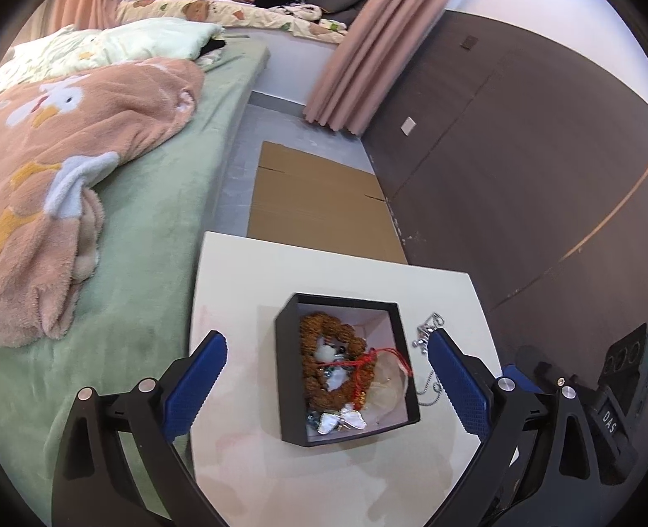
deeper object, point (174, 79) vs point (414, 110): Point (414, 110)
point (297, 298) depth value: 19.1cm
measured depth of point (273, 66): 119.3cm
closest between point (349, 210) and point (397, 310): Point (397, 310)
